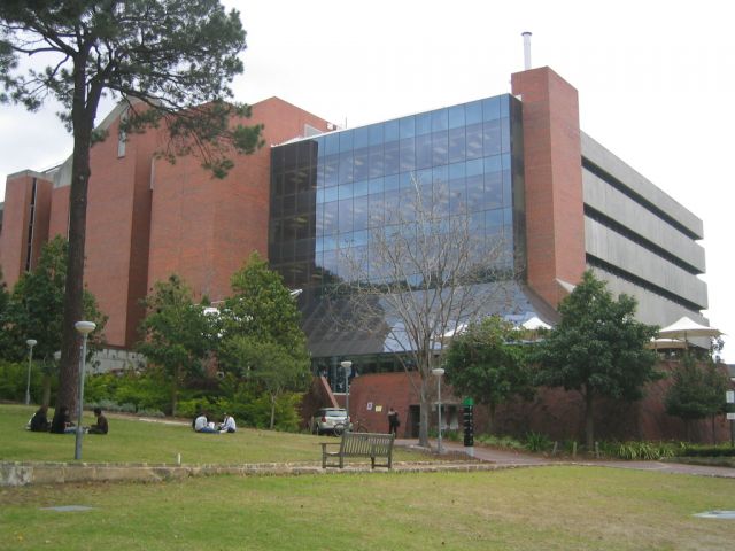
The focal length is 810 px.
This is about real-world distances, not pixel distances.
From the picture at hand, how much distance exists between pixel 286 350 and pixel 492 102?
2021 cm

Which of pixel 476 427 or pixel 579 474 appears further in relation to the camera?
pixel 476 427

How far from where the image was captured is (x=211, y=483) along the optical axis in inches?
523

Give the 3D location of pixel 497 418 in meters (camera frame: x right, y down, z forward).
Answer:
(5.42, 5.95, 33.72)

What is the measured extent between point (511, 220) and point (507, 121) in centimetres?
600

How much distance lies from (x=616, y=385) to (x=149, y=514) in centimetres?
2230

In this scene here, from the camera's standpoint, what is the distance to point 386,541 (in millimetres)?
8602

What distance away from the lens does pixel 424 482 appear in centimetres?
1542

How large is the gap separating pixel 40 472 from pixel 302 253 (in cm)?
4238

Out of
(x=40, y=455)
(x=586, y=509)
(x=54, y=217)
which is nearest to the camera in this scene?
(x=586, y=509)

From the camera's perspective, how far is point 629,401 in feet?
102

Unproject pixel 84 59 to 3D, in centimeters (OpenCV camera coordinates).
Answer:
(-809, -618, 2316)

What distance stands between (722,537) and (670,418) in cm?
2387

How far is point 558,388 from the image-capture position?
3266cm

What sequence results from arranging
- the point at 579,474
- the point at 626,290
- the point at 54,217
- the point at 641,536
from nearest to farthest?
the point at 641,536
the point at 579,474
the point at 626,290
the point at 54,217

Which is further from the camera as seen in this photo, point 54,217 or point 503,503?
point 54,217

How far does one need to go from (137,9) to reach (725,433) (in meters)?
29.4

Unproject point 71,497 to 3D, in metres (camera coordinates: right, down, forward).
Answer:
(-4.03, 3.03, 11.04)

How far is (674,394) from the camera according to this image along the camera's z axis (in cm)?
3112

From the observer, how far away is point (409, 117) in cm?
5053

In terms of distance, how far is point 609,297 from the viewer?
2998cm

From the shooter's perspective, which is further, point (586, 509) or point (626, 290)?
point (626, 290)

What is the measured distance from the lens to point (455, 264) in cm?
2805
